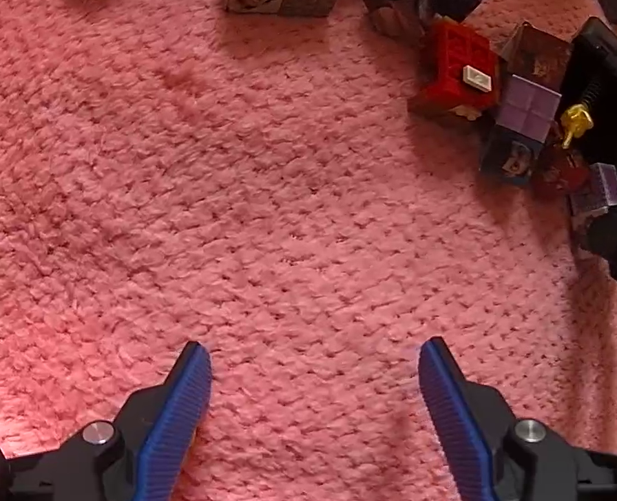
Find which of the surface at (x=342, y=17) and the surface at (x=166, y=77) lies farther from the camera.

the surface at (x=342, y=17)

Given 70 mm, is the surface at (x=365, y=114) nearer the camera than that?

no

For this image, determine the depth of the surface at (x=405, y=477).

135 mm

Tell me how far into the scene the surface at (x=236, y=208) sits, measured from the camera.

134 mm

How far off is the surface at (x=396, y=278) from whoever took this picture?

143 mm

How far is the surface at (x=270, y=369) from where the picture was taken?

129 mm

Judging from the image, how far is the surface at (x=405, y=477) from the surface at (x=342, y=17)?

174 mm

